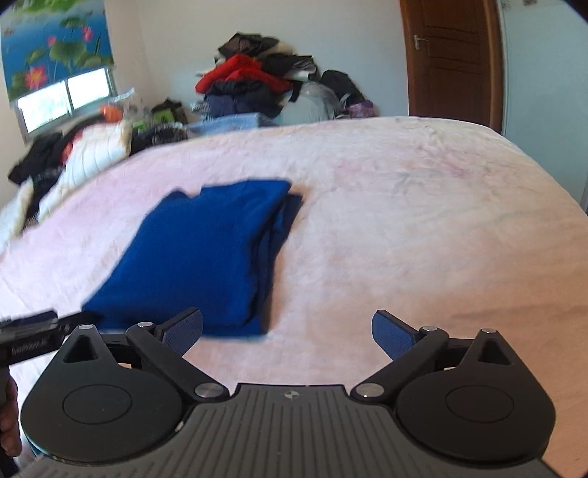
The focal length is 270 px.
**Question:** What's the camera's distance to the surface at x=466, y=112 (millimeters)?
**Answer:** 1814 mm

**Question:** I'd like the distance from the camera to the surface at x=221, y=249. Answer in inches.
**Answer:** 10.8 in

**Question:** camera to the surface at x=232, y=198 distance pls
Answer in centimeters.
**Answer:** 36.6 cm

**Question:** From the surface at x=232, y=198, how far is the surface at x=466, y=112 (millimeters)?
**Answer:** 2439 mm

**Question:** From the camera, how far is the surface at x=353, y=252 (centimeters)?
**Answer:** 28.0 cm

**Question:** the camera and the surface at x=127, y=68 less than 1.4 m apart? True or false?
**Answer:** false

